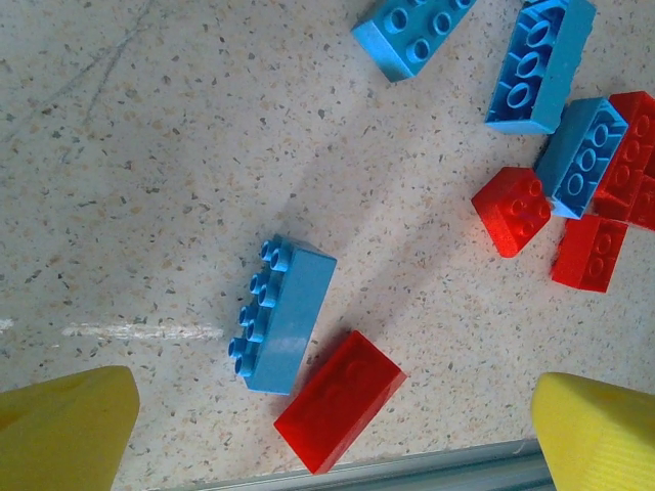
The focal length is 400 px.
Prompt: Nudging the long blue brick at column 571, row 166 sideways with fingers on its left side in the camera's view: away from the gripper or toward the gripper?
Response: Away from the gripper.

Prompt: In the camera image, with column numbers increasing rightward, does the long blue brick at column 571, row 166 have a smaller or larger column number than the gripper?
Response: Larger.

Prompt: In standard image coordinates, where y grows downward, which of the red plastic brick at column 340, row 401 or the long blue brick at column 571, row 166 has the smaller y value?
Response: The long blue brick.

